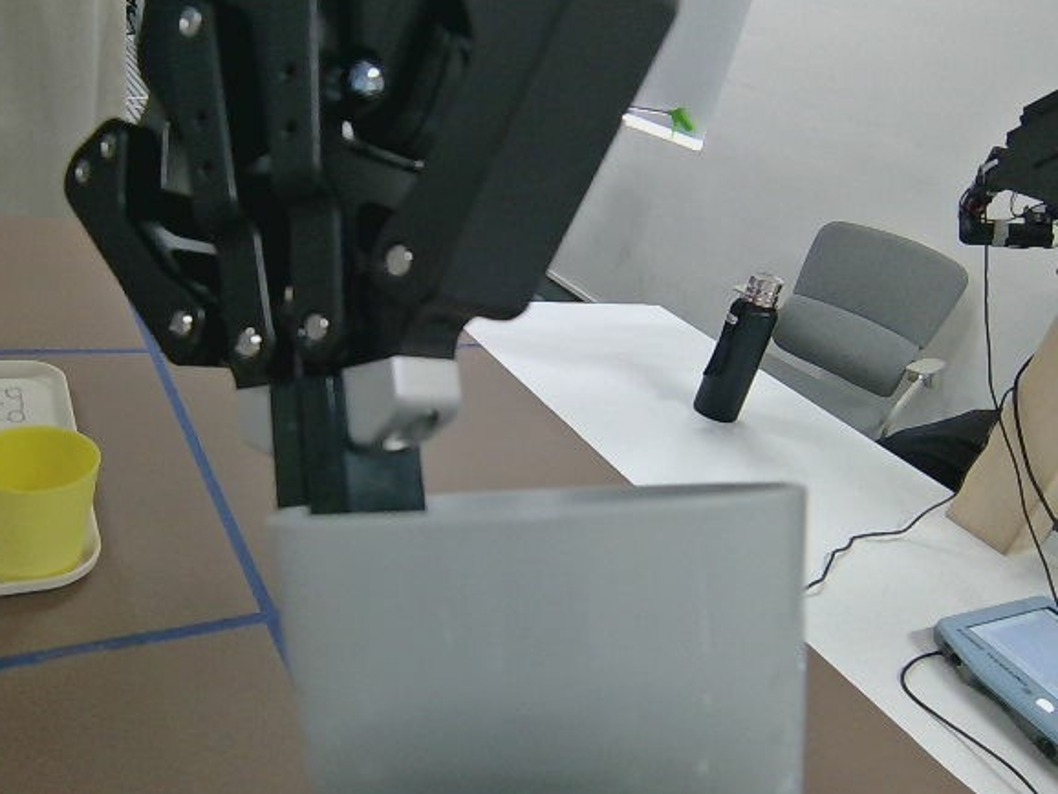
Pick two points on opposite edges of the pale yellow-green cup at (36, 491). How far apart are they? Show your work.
Physical size ≈ 9.6 cm
Edges: (27, 428), (48, 574)
Size in the image = √((48 - 27)² + (574 - 428)²) = 148 px
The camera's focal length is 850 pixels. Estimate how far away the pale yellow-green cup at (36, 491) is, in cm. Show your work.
Distance = focal length · physical size / size in the image = 850 · 9.6 / 148 = 55.1 cm
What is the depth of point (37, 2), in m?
1.488
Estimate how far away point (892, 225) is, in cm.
258.3
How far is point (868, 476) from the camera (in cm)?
125.5
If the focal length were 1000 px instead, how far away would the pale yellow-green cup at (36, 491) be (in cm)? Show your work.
Distance = focal length · physical size / size in the image = 1000 · 9.6 / 148 = 64.9 cm
